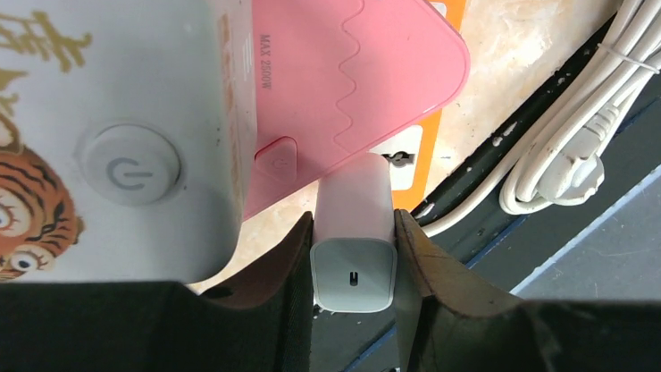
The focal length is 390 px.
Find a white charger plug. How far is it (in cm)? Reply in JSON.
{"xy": [355, 257], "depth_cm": 11.9}
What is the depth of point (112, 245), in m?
0.066
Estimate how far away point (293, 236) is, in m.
0.116
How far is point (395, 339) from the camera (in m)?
0.292
